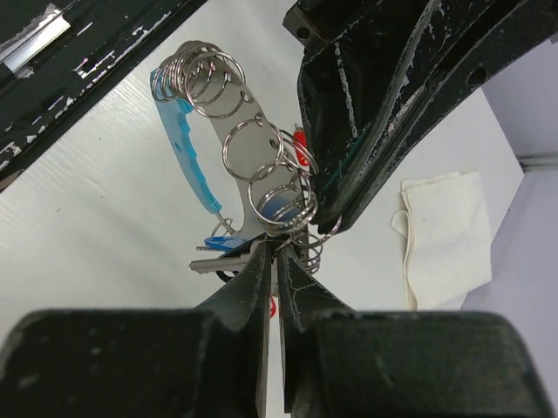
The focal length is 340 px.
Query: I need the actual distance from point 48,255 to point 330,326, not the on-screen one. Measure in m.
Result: 0.369 m
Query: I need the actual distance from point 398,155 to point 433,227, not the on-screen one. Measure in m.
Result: 0.534 m
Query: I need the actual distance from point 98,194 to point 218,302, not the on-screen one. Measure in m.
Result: 0.318 m
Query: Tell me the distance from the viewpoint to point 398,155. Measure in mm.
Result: 126 mm
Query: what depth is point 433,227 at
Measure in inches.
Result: 23.8 in
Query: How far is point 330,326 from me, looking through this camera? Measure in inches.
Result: 1.6 in
